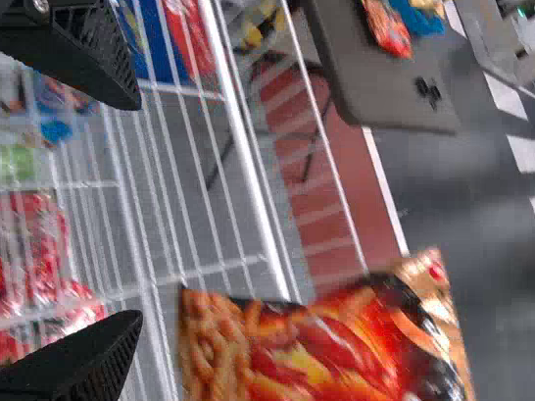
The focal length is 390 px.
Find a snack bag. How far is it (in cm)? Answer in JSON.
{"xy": [322, 368], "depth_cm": 23.1}
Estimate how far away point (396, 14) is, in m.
1.175
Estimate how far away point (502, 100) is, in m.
5.319
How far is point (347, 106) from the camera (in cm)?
92.7
